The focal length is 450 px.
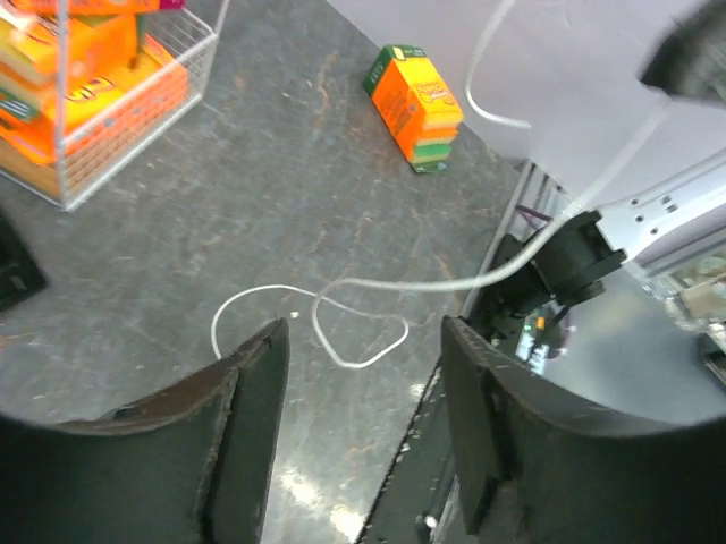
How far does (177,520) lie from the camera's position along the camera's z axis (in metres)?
0.067

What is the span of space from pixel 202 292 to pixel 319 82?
1.127ft

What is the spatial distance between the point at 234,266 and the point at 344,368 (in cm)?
13.8

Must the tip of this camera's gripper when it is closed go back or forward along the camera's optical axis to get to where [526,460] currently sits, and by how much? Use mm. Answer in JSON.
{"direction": "back", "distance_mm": 79}

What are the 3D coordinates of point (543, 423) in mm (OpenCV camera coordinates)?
(26, 22, 65)

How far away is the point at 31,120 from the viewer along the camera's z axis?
0.328 metres

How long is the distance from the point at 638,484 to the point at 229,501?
0.071 meters

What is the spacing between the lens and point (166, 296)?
0.365 meters

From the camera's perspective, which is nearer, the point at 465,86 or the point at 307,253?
the point at 307,253

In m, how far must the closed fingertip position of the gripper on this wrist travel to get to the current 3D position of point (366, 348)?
0.292

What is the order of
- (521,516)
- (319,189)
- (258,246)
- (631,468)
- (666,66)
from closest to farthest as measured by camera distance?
(631,468) < (521,516) < (666,66) < (258,246) < (319,189)

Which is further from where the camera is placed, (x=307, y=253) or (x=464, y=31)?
(x=464, y=31)

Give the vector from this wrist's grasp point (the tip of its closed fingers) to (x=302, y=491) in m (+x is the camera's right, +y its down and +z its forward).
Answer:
(-0.051, 0.153, 0.199)

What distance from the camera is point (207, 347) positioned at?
0.363 metres

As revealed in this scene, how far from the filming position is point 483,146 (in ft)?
2.322

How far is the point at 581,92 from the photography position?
658 mm

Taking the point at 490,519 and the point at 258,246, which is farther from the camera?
the point at 258,246

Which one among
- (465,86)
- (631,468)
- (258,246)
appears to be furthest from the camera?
(465,86)

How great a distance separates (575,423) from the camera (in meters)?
0.065

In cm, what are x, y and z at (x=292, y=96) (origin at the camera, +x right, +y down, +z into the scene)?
(-9.6, -21.7, 54.5)

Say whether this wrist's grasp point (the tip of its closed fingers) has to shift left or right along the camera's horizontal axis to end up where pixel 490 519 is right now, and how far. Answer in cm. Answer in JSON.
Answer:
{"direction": "right", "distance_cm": 2.7}

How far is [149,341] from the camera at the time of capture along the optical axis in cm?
34.3

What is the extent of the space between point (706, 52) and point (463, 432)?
4.43 inches

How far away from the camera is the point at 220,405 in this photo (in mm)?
82

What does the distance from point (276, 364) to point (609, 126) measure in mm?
715

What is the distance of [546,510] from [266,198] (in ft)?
1.407

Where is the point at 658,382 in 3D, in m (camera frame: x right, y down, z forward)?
(0.427, 0.162, 0.651)
